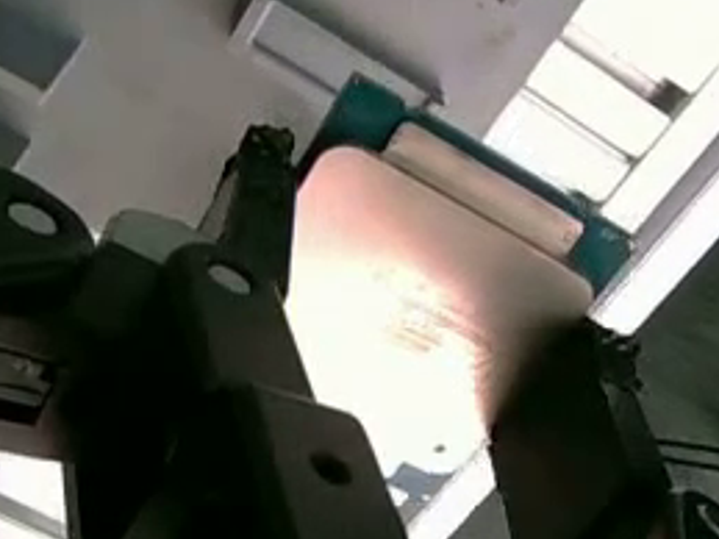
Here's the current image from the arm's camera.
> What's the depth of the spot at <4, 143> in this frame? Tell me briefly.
The spot at <4, 143> lies at roughly 0.306 metres from the camera.
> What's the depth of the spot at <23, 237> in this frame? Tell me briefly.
The spot at <23, 237> lies at roughly 0.103 metres from the camera.
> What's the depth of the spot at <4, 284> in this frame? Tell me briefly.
The spot at <4, 284> lies at roughly 0.097 metres from the camera.
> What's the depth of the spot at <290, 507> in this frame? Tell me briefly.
The spot at <290, 507> lies at roughly 0.078 metres from the camera.
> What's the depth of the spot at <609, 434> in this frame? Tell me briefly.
The spot at <609, 434> lies at roughly 0.132 metres from the camera.
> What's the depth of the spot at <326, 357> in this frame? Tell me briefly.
The spot at <326, 357> lies at roughly 0.150 metres from the camera.
